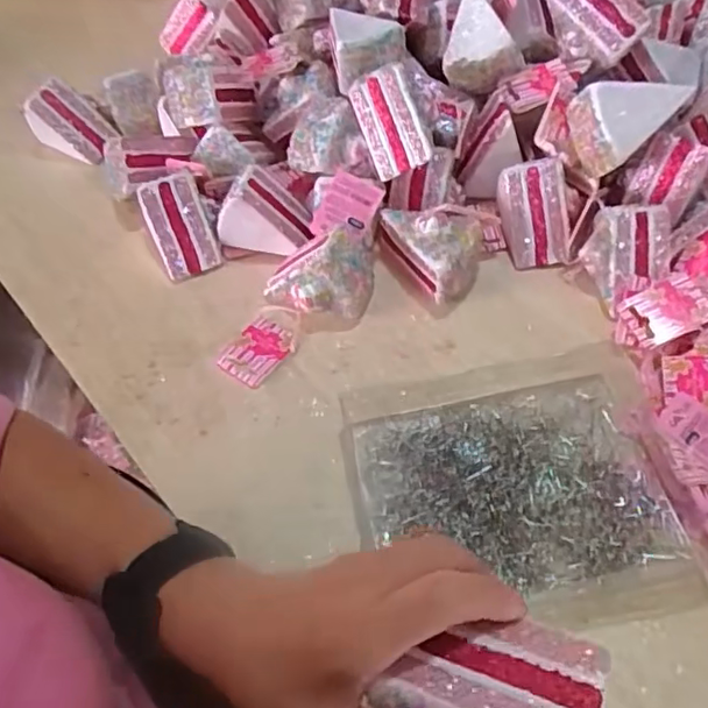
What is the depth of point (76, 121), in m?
0.682
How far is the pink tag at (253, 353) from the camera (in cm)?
55.3
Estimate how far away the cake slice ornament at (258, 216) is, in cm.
61.1
